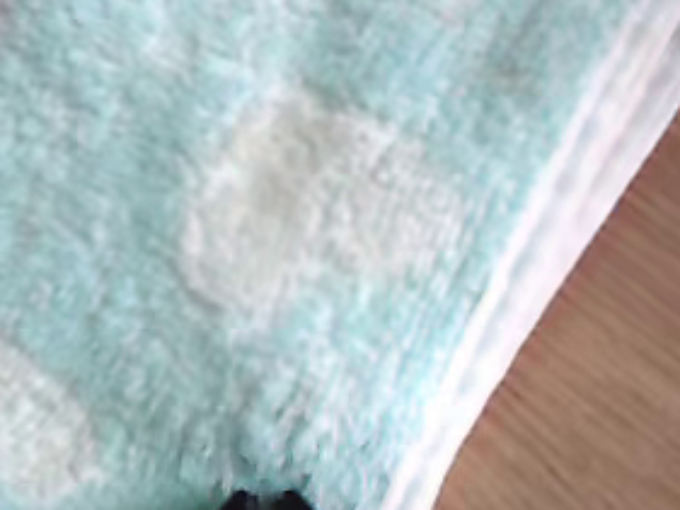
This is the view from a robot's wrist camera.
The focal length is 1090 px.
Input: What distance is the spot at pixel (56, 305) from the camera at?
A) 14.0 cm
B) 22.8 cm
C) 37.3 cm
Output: A
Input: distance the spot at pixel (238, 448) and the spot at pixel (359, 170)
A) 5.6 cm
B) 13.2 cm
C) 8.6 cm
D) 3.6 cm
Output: D
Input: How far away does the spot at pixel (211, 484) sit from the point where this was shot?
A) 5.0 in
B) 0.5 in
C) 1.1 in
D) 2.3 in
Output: A
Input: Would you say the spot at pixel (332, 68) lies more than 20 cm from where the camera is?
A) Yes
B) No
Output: B
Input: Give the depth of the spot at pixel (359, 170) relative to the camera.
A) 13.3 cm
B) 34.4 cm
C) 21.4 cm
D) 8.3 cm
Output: A
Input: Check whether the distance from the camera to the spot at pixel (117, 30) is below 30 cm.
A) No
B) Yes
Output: B
